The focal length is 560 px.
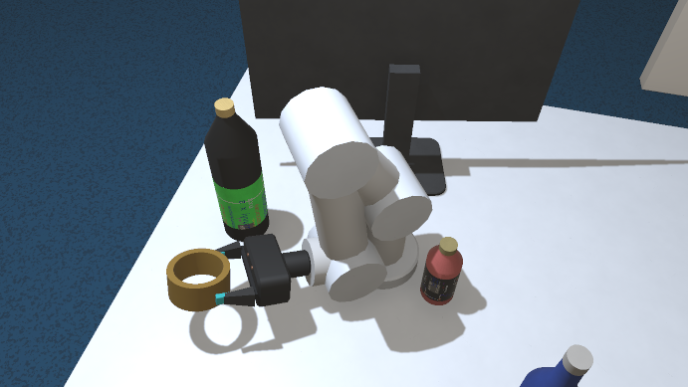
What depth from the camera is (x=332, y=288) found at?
94.3cm

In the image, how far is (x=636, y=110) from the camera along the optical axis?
2.36 m

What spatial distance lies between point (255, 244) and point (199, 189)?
11.45 inches

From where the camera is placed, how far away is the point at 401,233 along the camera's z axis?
3.055 ft

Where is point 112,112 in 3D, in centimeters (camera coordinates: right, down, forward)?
(-93.2, -32.5, 230.1)

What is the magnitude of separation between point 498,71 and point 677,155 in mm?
558

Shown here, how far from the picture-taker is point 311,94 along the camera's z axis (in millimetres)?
782

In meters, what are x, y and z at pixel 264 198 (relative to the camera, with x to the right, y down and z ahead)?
(-0.148, 0.009, 1.061)

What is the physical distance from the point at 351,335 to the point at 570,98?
72.48 inches

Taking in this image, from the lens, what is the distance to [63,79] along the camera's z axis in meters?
2.44

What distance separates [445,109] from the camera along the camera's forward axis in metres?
1.11

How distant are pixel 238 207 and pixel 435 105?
0.42m

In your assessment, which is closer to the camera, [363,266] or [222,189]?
[363,266]

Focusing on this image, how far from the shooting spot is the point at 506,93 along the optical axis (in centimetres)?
107.3

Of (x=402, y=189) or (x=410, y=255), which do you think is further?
(x=410, y=255)

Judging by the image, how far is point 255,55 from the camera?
1.01 metres

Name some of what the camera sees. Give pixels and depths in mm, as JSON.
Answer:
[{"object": "monitor", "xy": [407, 34], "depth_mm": 973}]

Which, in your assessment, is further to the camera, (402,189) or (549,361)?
(549,361)
